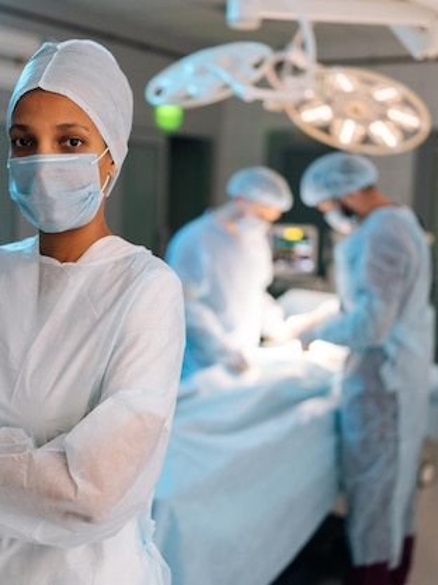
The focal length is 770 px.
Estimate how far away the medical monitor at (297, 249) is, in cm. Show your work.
Endpoints: (293, 224), (293, 275)
True span ≈ 25.6 cm
Span in pixels = 275 - 224 = 51 px
Depth = focal length · true span / span in pixels = 770 · 25.6 / 51 = 386.5 cm
